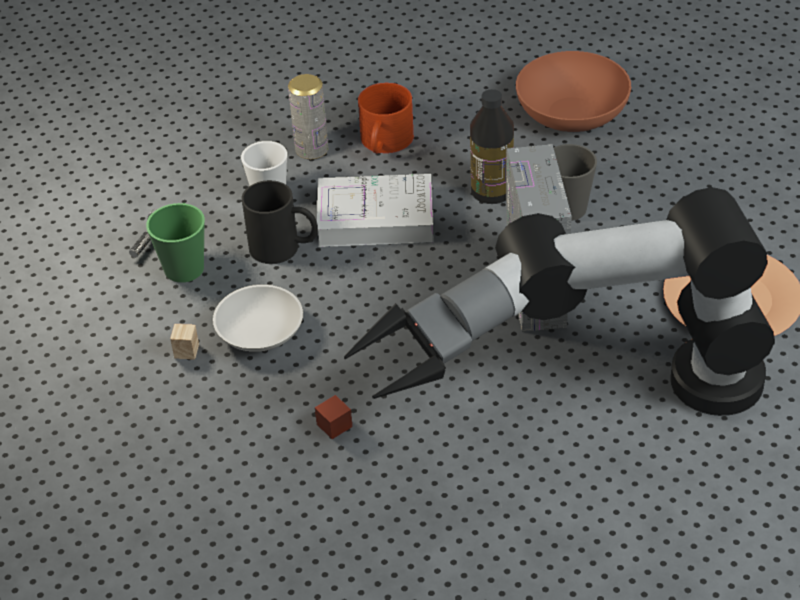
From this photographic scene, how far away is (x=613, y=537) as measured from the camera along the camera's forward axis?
2013 millimetres

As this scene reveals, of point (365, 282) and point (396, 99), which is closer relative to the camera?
point (365, 282)

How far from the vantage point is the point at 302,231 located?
244.8 centimetres

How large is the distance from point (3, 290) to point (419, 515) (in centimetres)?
75.1

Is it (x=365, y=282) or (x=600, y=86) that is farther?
(x=600, y=86)

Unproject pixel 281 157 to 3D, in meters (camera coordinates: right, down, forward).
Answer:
(-0.181, -0.218, 2.472)

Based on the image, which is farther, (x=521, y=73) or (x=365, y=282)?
(x=521, y=73)

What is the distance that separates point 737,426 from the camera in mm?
2134

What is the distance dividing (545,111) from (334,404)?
729 mm

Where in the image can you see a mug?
(273,222)

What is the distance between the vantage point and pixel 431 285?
7.714 ft

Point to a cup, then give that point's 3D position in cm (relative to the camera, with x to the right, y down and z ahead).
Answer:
(265, 162), at (-20.7, -21.2, 249.1)

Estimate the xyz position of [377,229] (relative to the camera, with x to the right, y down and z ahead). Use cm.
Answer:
(-3.3, -10.5, 240.0)

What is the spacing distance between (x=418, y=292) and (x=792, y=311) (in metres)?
0.53

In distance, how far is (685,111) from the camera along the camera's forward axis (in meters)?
2.62

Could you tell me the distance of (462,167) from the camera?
254.0 centimetres

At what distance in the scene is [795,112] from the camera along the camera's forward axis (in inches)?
102.47

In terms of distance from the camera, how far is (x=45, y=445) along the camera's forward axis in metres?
2.16

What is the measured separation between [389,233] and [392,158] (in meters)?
0.20
